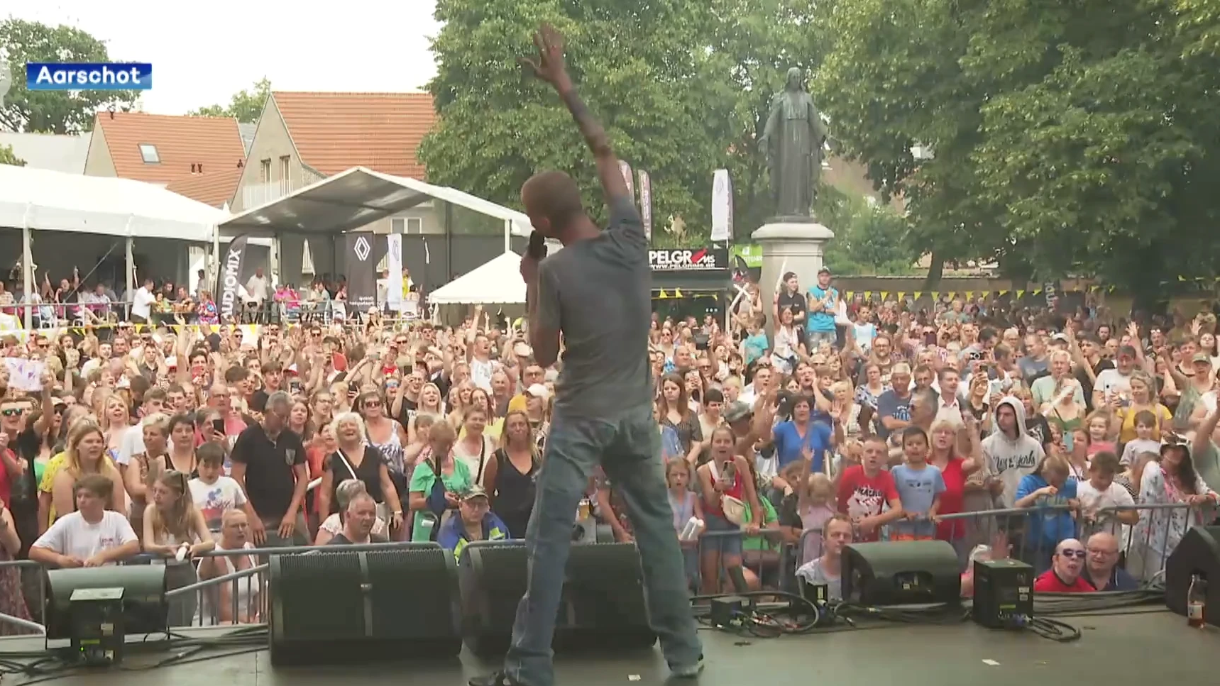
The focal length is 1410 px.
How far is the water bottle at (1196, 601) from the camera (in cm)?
435.9
